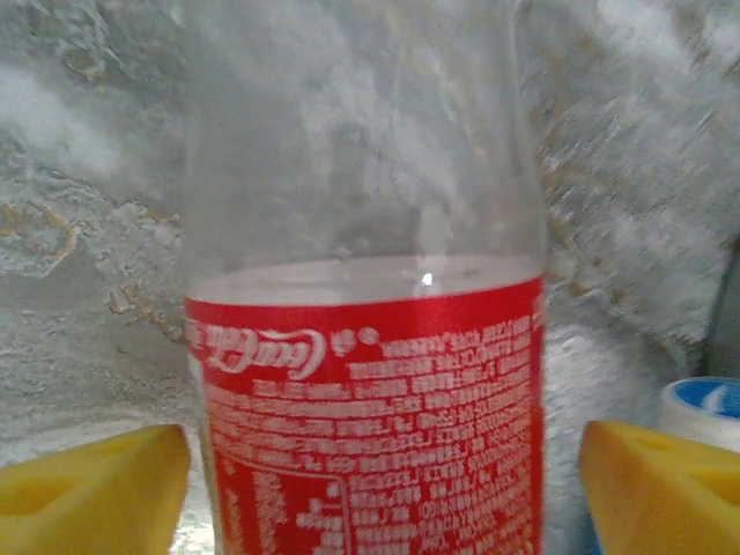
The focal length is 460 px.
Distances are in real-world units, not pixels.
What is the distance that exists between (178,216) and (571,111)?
10.9cm

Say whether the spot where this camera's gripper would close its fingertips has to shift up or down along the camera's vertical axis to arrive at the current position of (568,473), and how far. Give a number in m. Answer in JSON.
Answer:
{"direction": "down", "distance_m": 0.027}

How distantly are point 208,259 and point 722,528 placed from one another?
0.10 m

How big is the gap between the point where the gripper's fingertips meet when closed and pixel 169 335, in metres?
0.06

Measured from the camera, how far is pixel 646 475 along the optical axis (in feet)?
0.23

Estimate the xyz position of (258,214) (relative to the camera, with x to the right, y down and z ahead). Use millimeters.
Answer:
(-28, -15, 108)

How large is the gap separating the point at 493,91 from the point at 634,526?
0.10m

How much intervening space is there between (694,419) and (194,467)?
123mm

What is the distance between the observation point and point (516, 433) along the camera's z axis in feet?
0.20

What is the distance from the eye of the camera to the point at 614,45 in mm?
129

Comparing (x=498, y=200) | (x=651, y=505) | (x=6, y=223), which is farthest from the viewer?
(x=498, y=200)

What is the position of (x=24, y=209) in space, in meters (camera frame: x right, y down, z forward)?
(-0.074, -0.014, 0.095)

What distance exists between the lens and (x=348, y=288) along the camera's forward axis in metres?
0.12

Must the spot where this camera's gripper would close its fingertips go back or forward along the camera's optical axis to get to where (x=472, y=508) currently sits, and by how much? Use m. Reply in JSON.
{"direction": "back", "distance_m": 0.033}

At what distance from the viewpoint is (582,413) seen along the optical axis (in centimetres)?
14.1

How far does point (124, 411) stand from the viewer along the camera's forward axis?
10.5 cm

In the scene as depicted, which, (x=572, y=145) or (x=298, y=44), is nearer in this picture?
(x=298, y=44)

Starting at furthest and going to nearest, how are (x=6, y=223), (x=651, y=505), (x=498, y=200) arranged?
(x=498, y=200) → (x=6, y=223) → (x=651, y=505)

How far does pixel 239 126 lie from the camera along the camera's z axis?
105 millimetres

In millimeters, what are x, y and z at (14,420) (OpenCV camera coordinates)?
(-80, 31, 99)

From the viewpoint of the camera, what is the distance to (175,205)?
103 millimetres

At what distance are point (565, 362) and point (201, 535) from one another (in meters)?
0.11

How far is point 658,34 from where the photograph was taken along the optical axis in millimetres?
132

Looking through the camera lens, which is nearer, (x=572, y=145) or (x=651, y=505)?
(x=651, y=505)

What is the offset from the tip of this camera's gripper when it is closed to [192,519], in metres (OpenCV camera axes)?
(-0.047, 0.025, 0.019)

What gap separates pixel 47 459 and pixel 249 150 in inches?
2.83

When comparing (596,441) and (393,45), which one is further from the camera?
(393,45)
